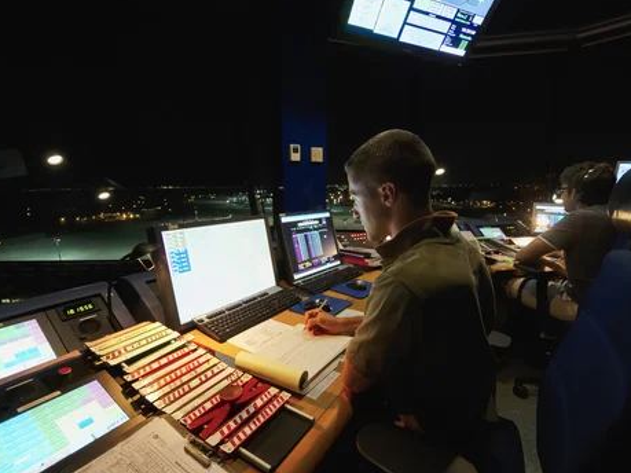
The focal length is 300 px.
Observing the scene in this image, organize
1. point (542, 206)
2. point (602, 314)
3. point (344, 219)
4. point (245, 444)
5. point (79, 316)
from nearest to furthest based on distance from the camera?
point (245, 444)
point (602, 314)
point (79, 316)
point (542, 206)
point (344, 219)

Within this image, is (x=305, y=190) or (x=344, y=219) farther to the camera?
(x=344, y=219)

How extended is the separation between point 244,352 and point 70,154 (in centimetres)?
1034

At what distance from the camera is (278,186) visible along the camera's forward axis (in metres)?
2.43

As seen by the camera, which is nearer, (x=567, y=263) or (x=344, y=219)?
(x=567, y=263)

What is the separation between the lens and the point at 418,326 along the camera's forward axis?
32.5 inches

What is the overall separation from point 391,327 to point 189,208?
6.60m

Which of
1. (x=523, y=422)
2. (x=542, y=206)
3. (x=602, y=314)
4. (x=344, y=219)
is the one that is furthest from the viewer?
(x=344, y=219)

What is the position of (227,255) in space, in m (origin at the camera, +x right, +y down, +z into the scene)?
(-0.41, 0.09, 1.37)

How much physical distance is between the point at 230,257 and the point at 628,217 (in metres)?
1.29

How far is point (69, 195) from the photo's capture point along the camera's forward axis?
16.0 feet

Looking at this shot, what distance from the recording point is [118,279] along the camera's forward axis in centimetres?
119

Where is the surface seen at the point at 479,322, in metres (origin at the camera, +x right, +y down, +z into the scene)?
(0.46, 0.25, 0.86)

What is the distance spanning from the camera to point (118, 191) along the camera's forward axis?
12.5 ft

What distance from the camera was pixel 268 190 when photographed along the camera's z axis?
254 centimetres

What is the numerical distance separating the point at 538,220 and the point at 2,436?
4.38 m

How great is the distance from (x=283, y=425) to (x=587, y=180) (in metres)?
2.77

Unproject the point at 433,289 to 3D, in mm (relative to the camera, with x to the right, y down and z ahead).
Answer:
(318, 145, 821)

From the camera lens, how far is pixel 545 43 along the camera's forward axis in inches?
138

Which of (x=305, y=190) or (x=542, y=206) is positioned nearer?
(x=305, y=190)

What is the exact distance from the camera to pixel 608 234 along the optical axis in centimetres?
215

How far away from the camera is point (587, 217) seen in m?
2.20

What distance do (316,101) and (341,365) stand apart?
212cm
